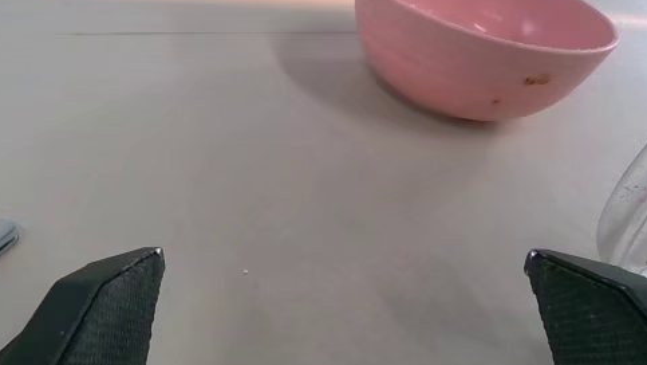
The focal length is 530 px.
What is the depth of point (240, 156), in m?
0.22
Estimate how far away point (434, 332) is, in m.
0.17
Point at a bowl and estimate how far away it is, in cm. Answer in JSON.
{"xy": [476, 39], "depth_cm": 21.2}
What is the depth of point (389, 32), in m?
0.23
